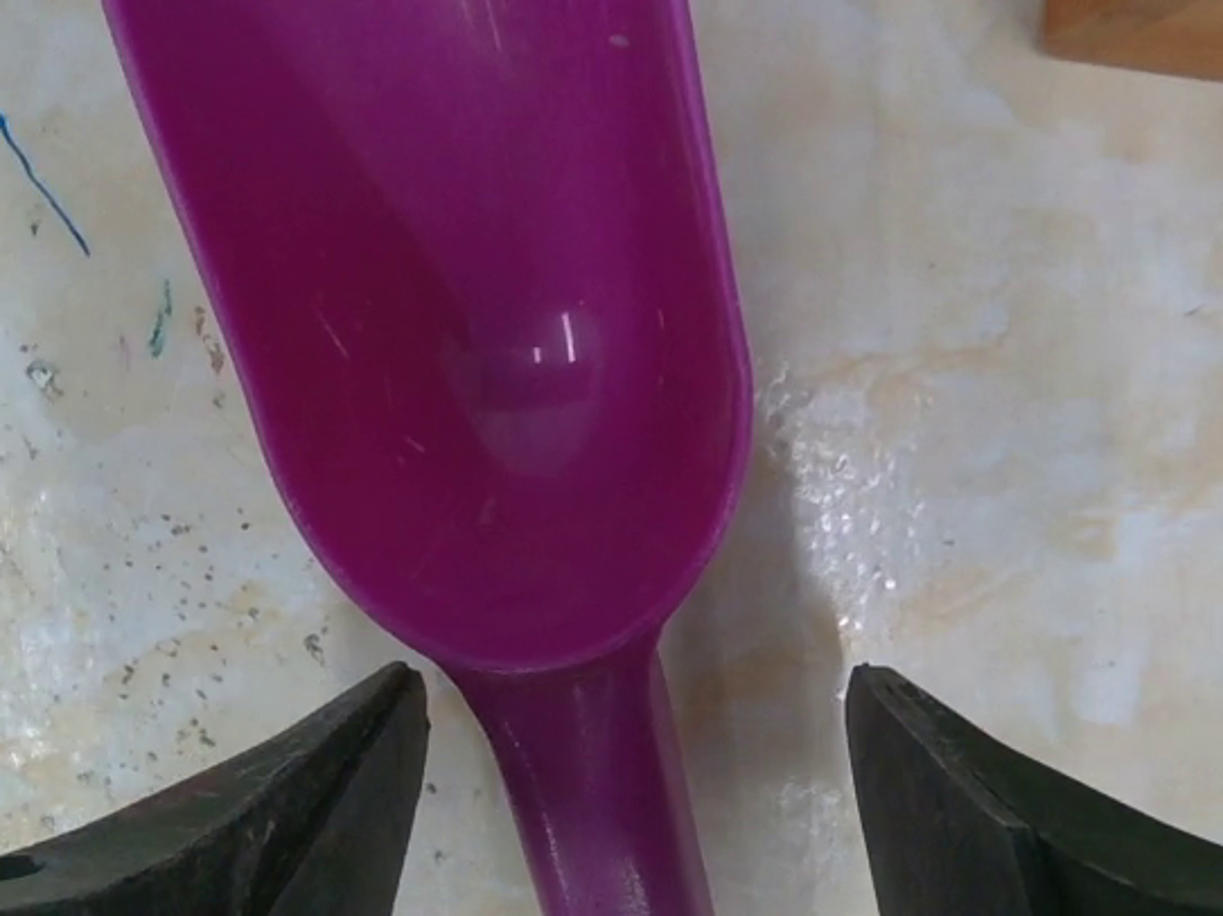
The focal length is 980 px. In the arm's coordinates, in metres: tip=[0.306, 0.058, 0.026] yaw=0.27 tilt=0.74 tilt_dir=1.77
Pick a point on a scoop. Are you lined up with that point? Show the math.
Scoop: pixel (438, 156)
Spot straight below the gripper: (642, 682)
Error right in the picture ≈ -0.026 m
Error up in the picture ≈ 0.071 m
Picture right, in the arm's axes = (cos(yaw), sin(yaw)) = (cos(0.27), sin(0.27)) = (0.964, 0.267)
Picture up, in the arm's axes = (-sin(yaw), cos(yaw)) = (-0.267, 0.964)
Move = error right * picture right + error up * picture up = -0.026 * (0.964, 0.267) + 0.071 * (-0.267, 0.964) = (-0.044, 0.062) m
Goal = tip + move = (0.306, 0.058) + (-0.044, 0.062) = (0.262, 0.120) m
Length of the move = sqrt((-0.044)^2 + 0.062^2) = 0.076 m
Lined up (within 0.02 m)? 0.076 >= 0.02, so no
